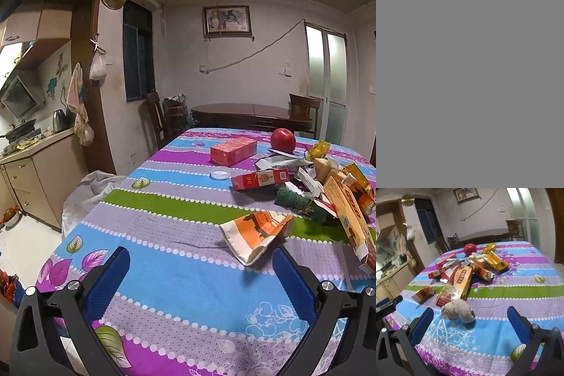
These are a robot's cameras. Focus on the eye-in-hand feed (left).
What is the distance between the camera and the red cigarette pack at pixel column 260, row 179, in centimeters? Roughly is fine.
Maybe 26cm.
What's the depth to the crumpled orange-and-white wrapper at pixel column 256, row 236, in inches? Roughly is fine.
Close to 8in.
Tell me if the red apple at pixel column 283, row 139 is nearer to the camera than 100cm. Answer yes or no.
yes
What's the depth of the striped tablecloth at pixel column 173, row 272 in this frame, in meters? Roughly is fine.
0.18m, roughly.
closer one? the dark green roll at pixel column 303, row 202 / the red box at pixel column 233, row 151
Looks like the dark green roll.
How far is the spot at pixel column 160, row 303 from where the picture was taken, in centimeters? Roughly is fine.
15cm from the camera.
